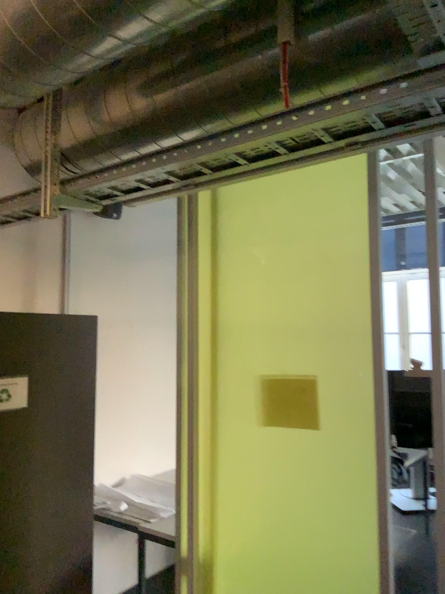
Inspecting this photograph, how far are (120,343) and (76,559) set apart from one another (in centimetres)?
151

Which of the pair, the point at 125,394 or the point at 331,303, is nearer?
the point at 331,303

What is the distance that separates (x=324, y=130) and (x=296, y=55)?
261 millimetres

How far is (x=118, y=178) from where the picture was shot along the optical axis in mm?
1856

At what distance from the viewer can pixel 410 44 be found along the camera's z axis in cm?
102

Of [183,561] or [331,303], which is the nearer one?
[331,303]

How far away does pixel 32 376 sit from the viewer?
2.33 meters

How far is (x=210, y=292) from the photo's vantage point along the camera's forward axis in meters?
2.43

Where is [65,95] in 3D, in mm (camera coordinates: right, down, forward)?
(-629, -783, 1975)

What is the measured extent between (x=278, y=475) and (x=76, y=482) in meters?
1.06

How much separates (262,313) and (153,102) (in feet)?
3.31

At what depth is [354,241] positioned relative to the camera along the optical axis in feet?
6.63

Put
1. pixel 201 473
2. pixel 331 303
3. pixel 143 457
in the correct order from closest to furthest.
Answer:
pixel 331 303, pixel 201 473, pixel 143 457

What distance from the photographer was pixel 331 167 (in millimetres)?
2100

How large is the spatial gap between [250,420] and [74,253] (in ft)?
5.78

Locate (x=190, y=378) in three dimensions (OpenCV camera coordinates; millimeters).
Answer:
(-157, 436, 2451)

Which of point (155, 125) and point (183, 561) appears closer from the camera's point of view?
point (155, 125)

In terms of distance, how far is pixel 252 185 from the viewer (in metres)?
2.32

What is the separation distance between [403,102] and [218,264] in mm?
1326

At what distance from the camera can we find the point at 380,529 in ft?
6.21

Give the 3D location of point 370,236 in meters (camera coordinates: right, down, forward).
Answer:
(0.60, -0.21, 1.97)

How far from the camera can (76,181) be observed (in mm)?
1988

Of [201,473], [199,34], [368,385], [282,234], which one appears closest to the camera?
[199,34]
